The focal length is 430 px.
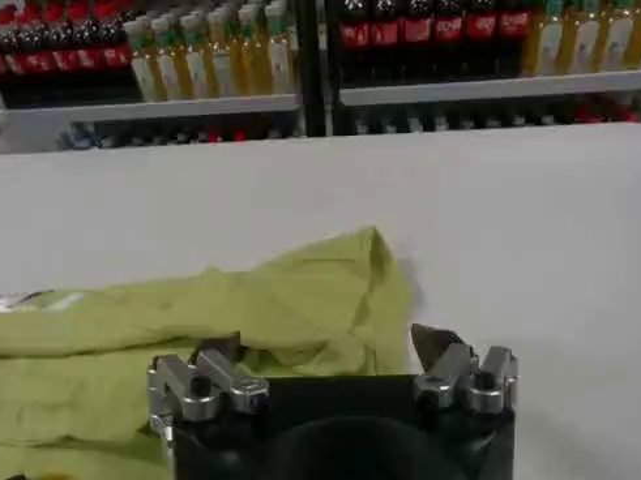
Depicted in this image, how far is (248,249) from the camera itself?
405mm

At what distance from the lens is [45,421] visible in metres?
0.26

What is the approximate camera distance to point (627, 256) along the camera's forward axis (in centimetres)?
35.1

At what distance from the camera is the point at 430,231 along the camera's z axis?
406mm

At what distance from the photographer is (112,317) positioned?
328 mm

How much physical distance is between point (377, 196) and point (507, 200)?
132 mm

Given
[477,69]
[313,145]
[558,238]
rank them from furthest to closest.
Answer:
[477,69] → [313,145] → [558,238]

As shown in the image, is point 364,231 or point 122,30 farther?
point 122,30

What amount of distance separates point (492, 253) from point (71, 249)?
40.3cm

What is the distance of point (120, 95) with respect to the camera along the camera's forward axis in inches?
45.52

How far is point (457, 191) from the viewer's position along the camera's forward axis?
18.28 inches

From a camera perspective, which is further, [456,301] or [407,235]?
[407,235]

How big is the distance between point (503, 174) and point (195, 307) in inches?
14.41

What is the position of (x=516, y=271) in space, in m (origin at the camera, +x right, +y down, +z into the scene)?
(0.157, 0.026, 0.346)

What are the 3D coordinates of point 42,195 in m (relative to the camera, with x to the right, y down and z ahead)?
(-0.355, -0.057, 0.547)

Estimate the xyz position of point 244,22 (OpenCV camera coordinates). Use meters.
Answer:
(-0.181, -0.518, 1.036)

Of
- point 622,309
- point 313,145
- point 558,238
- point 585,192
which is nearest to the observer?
point 622,309

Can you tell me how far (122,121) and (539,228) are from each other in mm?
1326

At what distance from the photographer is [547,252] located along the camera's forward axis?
365 mm

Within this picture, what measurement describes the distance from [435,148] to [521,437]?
406mm

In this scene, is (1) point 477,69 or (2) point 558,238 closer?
(2) point 558,238

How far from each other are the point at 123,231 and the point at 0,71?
105.0cm

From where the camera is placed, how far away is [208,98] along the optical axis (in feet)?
3.69
